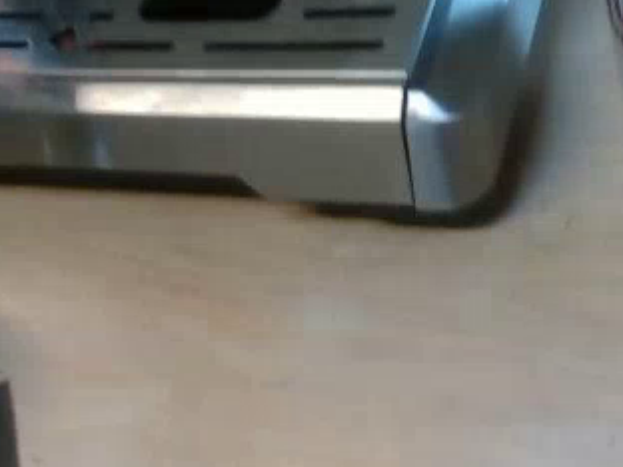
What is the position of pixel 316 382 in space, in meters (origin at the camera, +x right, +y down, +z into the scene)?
(0.002, 0.048, 0.394)

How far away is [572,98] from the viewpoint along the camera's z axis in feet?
1.430

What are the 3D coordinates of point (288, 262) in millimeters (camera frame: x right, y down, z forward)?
(-8, 10, 427)

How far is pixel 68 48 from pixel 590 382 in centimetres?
21.9

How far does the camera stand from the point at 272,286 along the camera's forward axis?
1.388 feet

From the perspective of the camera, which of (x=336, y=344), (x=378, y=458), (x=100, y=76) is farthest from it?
(x=100, y=76)

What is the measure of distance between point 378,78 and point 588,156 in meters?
0.083

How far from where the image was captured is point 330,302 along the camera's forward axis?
412mm

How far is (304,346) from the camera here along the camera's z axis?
15.91 inches

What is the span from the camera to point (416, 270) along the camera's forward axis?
0.409 m

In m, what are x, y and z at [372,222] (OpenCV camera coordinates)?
(0.021, -0.004, 0.427)

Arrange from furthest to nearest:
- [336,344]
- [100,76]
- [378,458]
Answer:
[100,76], [336,344], [378,458]

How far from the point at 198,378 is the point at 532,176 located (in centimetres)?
13.3

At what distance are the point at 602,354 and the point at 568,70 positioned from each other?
12.2 cm

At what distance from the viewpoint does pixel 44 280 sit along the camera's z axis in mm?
456

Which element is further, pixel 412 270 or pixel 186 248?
pixel 186 248

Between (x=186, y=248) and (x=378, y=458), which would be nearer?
(x=378, y=458)

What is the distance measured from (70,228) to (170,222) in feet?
0.136

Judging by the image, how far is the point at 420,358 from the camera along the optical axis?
1.273 ft

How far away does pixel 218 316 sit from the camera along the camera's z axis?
1.385 ft

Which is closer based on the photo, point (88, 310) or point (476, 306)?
point (476, 306)

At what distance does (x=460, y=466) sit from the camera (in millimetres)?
361

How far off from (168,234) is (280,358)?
7.6 cm
